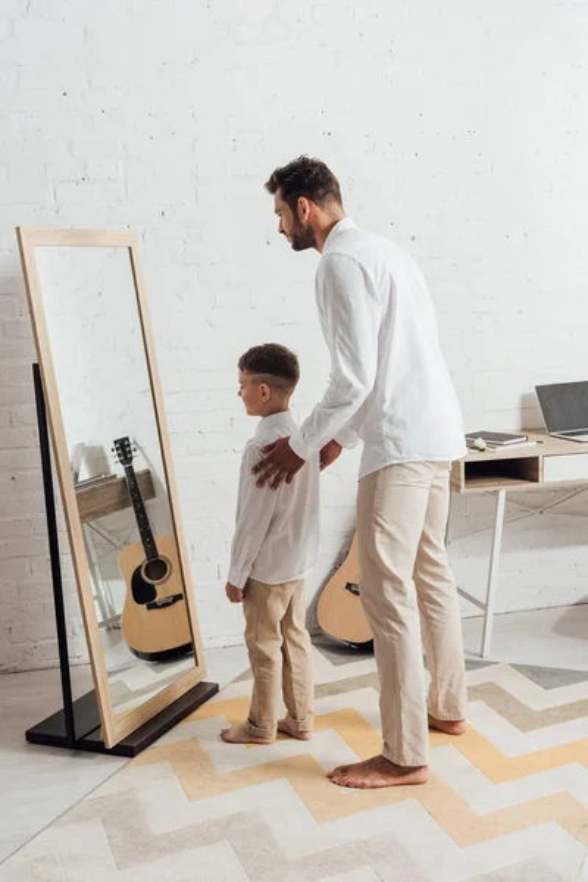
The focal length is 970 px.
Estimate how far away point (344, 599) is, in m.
3.154
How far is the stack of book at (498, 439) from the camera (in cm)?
302.9
